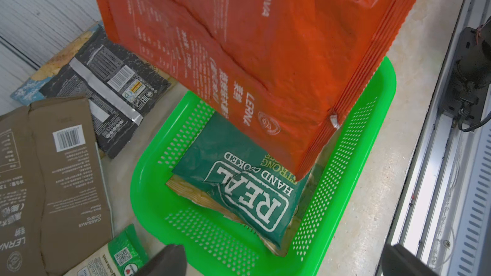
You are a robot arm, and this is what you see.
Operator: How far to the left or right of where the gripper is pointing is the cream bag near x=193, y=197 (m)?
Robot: 0.123 metres to the left, approximately.
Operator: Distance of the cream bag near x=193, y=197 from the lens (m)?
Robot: I'd estimate 0.317 metres.
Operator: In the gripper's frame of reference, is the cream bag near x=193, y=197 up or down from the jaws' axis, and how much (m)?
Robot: You'd move 0.142 metres down.
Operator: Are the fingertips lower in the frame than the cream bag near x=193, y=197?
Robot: Yes.
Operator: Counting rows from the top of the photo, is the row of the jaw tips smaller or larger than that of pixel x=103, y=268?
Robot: The row number is smaller for the jaw tips.
